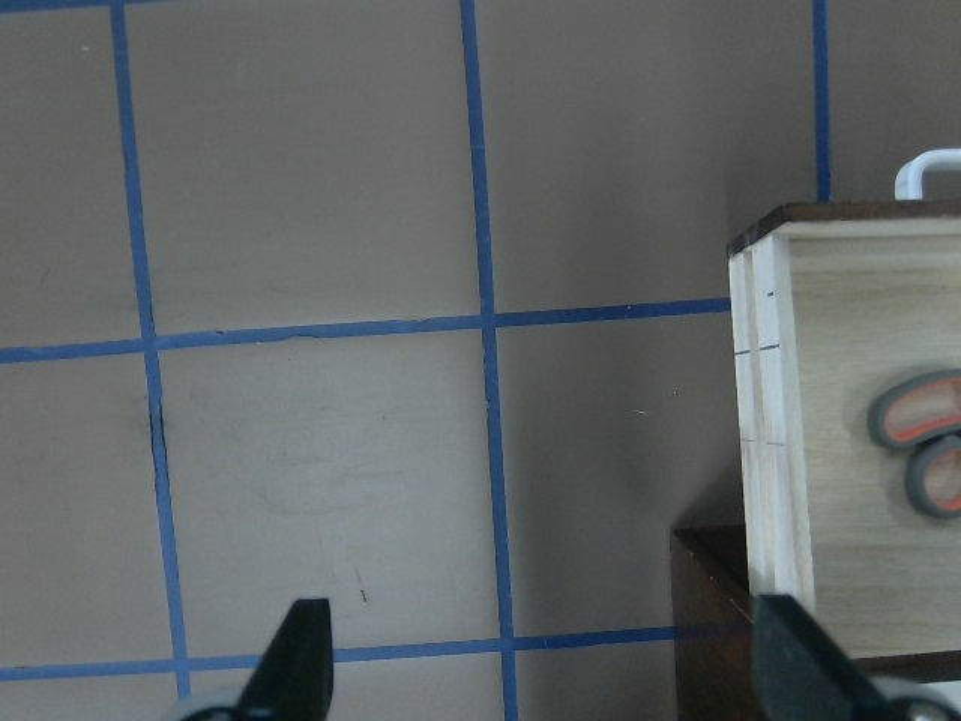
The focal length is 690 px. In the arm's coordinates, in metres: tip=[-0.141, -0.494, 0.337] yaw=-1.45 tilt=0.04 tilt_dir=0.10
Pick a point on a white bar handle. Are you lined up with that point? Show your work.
White bar handle: pixel (909, 188)
Going straight down, the gripper lands at: (502, 411)
Error right in the picture ≈ 0.210 m
Error up in the picture ≈ 0.133 m
Picture right, in the arm's axes = (cos(yaw), sin(yaw)) = (cos(-1.45), sin(-1.45)) = (0.121, -0.993)
Picture up, in the arm's axes = (-sin(yaw), cos(yaw)) = (0.993, 0.121)
Move = error right · picture right + error up · picture up = 0.210 · (0.121, -0.993) + 0.133 · (0.993, 0.121) = (0.157, -0.192) m
Target = tip + move = (-0.141, -0.494) + (0.157, -0.192) = (0.016, -0.686) m
Distance to move = √(0.157² + (-0.192)²) = 0.248 m
Lined up (within 0.02 m)? 0.248 ≥ 0.02, so no
